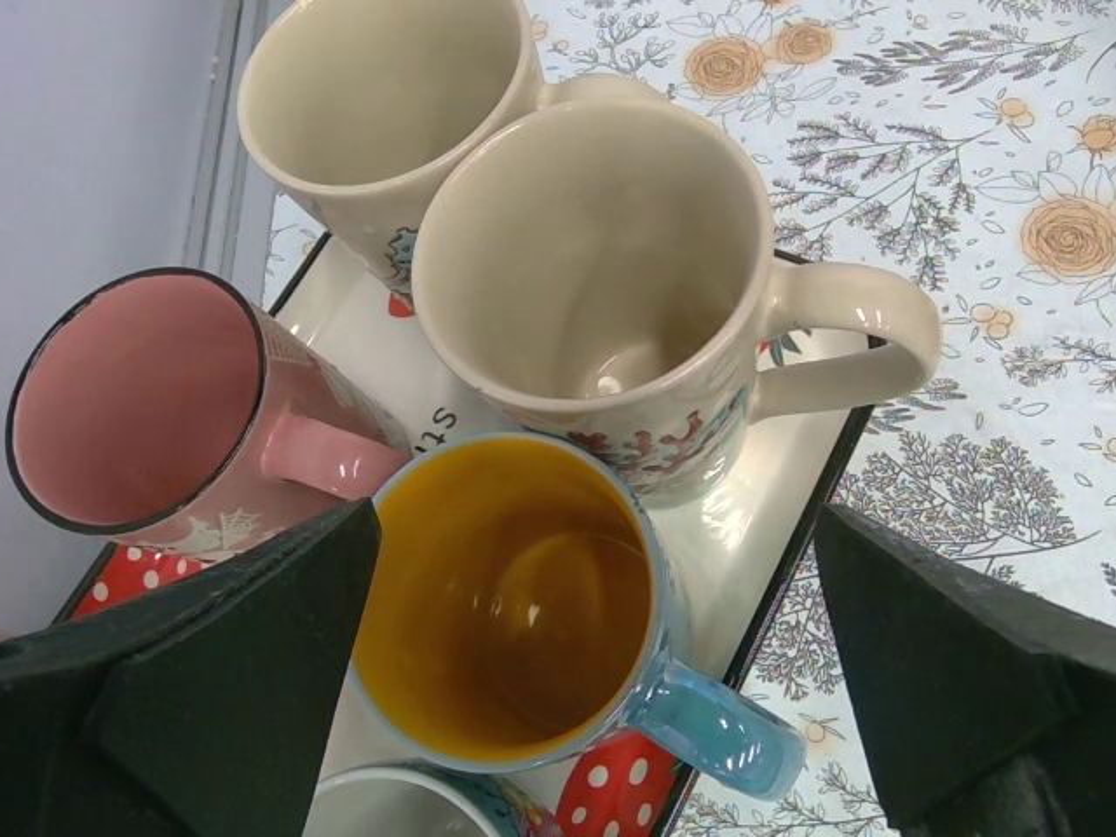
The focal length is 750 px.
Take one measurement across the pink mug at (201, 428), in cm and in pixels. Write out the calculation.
Real size ~ 7.6 cm
Edge pixels: (114, 539), (282, 327)
Apparent size = sqrt((282 - 114)**2 + (539 - 327)**2) = 270 px
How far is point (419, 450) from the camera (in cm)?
33.1
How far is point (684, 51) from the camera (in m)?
0.39
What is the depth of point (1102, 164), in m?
0.32
